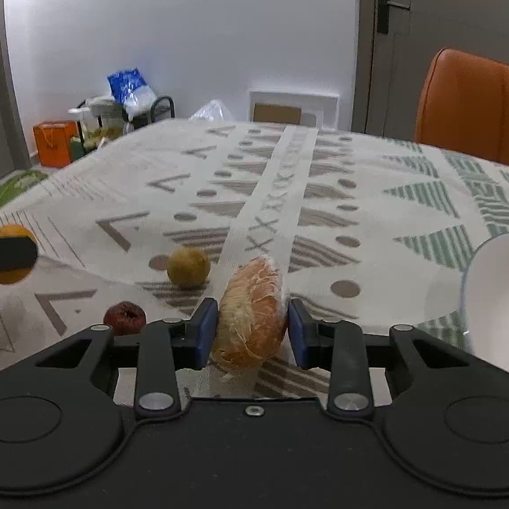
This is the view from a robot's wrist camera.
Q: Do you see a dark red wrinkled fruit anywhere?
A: yes
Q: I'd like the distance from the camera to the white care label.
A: not in the image
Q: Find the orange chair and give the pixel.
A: (499, 110)
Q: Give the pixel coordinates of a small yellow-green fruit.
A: (188, 266)
